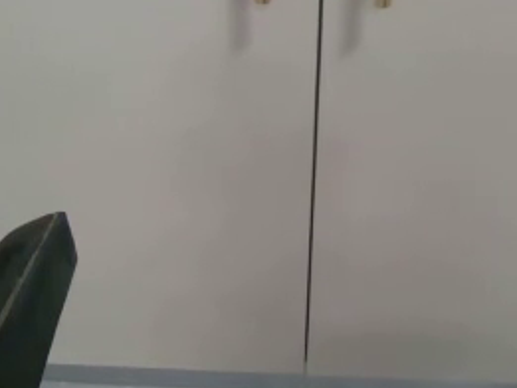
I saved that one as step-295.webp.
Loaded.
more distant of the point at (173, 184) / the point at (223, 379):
The point at (223, 379).
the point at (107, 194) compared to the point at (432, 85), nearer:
The point at (432, 85).
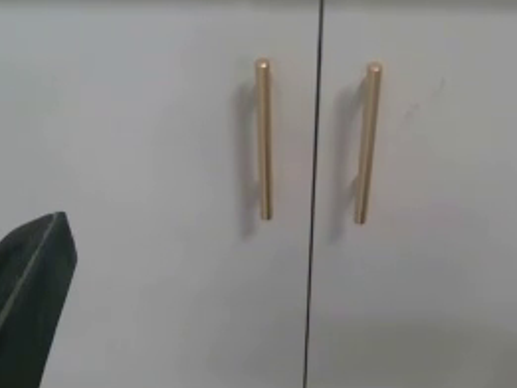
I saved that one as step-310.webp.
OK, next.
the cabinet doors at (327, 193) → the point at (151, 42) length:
19 cm.
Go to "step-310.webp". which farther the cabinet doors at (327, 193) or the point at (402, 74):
The cabinet doors at (327, 193).
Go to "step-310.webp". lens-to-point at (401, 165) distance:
55 cm.
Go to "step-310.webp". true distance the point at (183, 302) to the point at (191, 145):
20 cm.
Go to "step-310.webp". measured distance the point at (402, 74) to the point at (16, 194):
36 cm.
